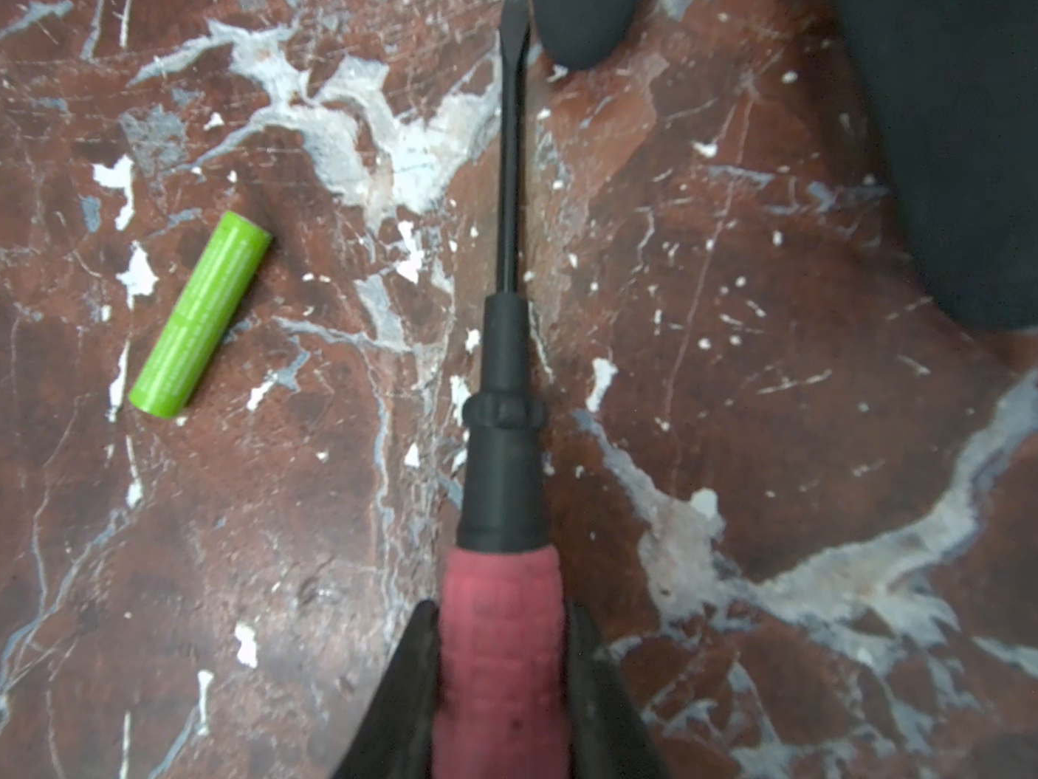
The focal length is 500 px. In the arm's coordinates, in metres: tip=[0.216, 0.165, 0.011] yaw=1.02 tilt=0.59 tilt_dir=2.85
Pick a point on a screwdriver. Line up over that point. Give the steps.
Screwdriver: at (500, 718)
Where the gripper would land: (488, 625)
Error right in the image ~ 0.005 m
Error up in the image ~ -0.004 m
Image right, in the arm's axes = (cos(yaw), sin(yaw)) = (cos(1.02), sin(1.02)) = (0.523, 0.852)
Image up, in the arm's axes = (-sin(yaw), cos(yaw)) = (-0.852, 0.523)
Move = error right * image right + error up * image up = 0.005 * (0.523, 0.852) + (-0.004) * (-0.852, 0.523) = (0.006, 0.002) m
Target = tip + move = (0.216, 0.165) + (0.006, 0.002) = (0.222, 0.167) m
Length of the move = sqrt(0.006**2 + 0.002**2) = 0.006 m
Lined up before moving (within 0.02 m)? 0.006 < 0.02, so yes
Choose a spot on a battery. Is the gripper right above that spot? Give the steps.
Battery: at (176, 365)
Where the gripper would land: (488, 625)
Error right in the image ~ -0.066 m
Error up in the image ~ 0.046 m
Image right, in the arm's axes = (cos(yaw), sin(yaw)) = (cos(1.02), sin(1.02)) = (0.523, 0.852)
Image up, in the arm's axes = (-sin(yaw), cos(yaw)) = (-0.852, 0.523)
Move = error right * image right + error up * image up = -0.066 * (0.523, 0.852) + 0.046 * (-0.852, 0.523) = (-0.074, -0.032) m
Target = tip + move = (0.216, 0.165) + (-0.074, -0.032) = (0.142, 0.133) m
Length of the move = sqrt((-0.074)**2 + (-0.032)**2) = 0.081 m
Lined up (within 0.02 m)? 0.081 >= 0.02, so no
